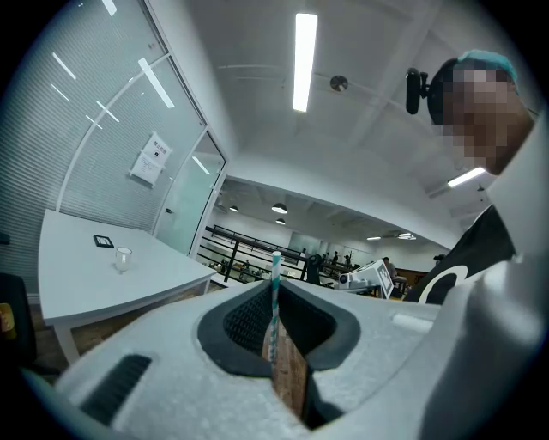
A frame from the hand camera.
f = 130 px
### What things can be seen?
A gripper, a thin striped stick, a white table with a cup on it, a glass partition, ceiling lights and a person wearing a head-mounted device are in view.

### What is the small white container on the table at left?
Cup

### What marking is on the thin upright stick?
It has teal and white stripes.

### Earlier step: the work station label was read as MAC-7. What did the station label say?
It said MAC-7

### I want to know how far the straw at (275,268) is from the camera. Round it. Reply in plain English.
Maybe 0.1 m.

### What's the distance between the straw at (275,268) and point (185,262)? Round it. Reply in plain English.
1.1 m

